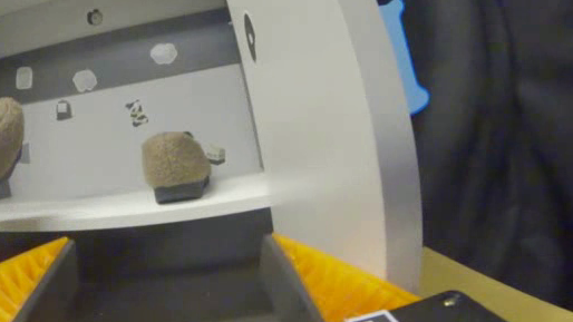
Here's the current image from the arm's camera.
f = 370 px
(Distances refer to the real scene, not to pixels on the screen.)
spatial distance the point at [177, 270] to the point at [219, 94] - 36.5 cm
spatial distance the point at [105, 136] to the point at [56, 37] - 25.0 cm
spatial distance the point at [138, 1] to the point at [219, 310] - 61.3 cm
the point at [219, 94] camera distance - 60.5 cm
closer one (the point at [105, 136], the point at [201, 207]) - the point at [201, 207]
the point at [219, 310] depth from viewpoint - 44.9 cm
